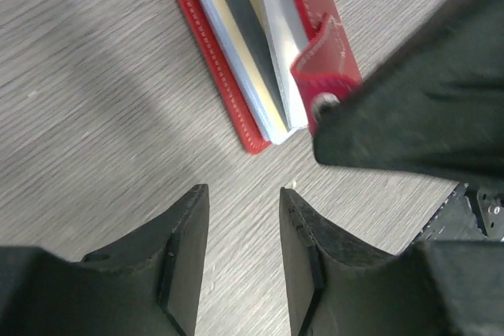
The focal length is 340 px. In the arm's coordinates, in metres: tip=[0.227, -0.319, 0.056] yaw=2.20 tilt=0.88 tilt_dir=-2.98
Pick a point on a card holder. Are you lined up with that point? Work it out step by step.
Card holder: at (324, 68)
Spot straight below the gripper: (205, 178)
Offset right in the picture: about 0.005 m
Offset up in the picture: about 0.049 m
Picture right, in the arm's axes = (cos(yaw), sin(yaw)) = (cos(2.20), sin(2.20)) = (-0.589, 0.808)
Picture up, in the arm's axes = (-sin(yaw), cos(yaw)) = (-0.808, -0.589)
Move = offset right * picture right + offset up * picture up = 0.005 * (-0.589, 0.808) + 0.049 * (-0.808, -0.589) = (-0.043, -0.025) m
Goal = tip + move = (0.227, -0.319) + (-0.043, -0.025) = (0.184, -0.344) m
Length of the move = sqrt((-0.043)^2 + (-0.025)^2) = 0.050 m
Lined up (within 0.02 m)? 0.050 >= 0.02, so no
